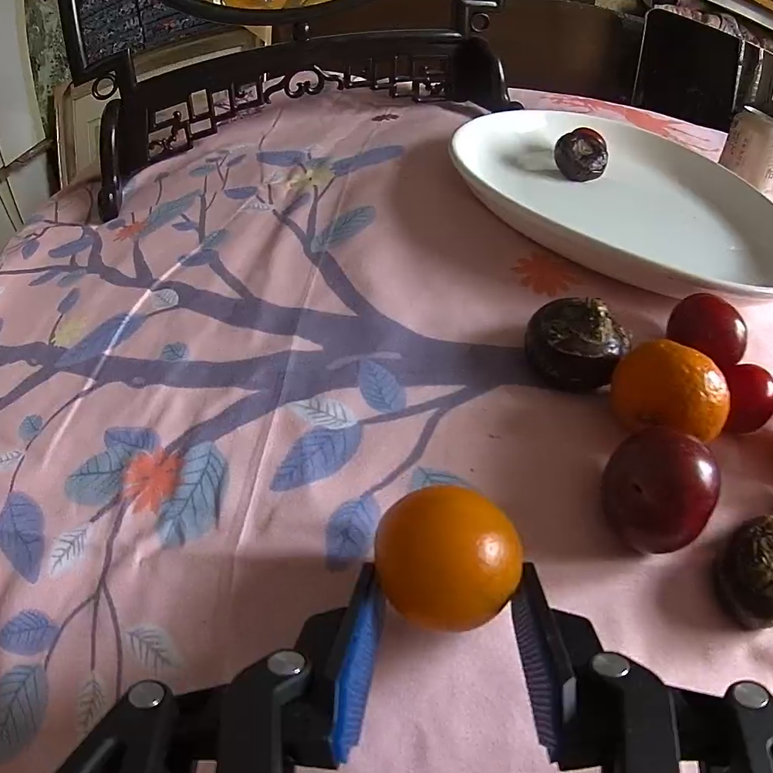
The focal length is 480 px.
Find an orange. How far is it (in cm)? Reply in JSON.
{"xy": [447, 555], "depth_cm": 10.0}
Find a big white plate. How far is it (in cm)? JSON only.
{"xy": [666, 220], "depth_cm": 27.6}
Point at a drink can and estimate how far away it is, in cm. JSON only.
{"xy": [756, 146], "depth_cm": 31.8}
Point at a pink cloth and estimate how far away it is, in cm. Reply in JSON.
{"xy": [156, 447], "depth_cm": 15.8}
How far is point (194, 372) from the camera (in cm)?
17.9
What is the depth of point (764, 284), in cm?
23.6
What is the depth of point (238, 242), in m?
0.235
